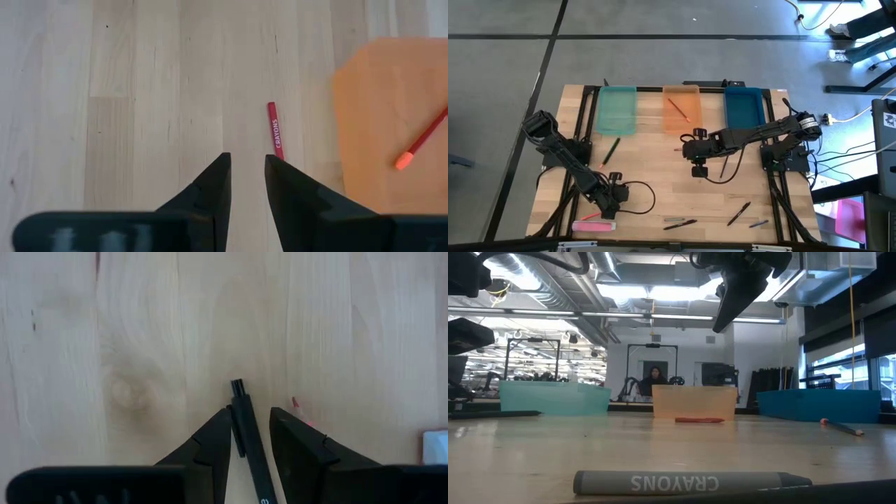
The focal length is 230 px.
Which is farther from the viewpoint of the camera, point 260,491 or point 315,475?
point 260,491

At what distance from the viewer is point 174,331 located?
127 mm

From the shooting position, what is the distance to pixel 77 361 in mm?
127

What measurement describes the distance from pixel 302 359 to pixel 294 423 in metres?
0.054

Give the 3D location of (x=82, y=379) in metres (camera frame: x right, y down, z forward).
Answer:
(-0.077, 0.001, 0.127)

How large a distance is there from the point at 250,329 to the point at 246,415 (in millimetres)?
46

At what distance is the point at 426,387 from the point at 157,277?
163 millimetres

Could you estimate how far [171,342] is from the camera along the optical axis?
4.99 inches

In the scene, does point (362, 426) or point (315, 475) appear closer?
point (315, 475)

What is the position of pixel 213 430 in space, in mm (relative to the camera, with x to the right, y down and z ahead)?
(-4, 18, 79)

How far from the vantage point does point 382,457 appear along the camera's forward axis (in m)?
0.129

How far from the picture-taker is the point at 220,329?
127 millimetres

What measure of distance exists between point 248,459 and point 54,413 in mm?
110

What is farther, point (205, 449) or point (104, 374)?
point (104, 374)

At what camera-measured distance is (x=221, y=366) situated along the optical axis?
0.127 metres

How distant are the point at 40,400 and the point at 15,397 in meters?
0.014

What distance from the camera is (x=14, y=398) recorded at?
12.7 centimetres

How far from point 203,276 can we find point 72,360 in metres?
0.085

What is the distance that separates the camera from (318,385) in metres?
0.128

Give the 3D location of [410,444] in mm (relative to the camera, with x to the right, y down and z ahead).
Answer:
(106, 38, 129)

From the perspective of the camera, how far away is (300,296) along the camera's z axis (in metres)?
0.126
